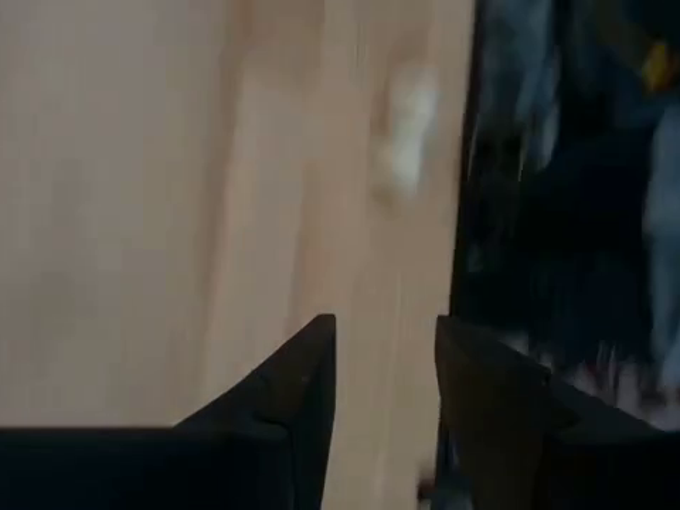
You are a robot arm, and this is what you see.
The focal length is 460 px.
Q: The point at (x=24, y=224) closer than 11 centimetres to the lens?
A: No
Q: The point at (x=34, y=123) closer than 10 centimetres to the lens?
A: No
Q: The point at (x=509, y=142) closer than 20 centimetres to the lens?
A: No
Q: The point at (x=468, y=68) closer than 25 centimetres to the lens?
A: No
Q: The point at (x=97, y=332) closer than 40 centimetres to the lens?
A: Yes
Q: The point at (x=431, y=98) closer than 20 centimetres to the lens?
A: No
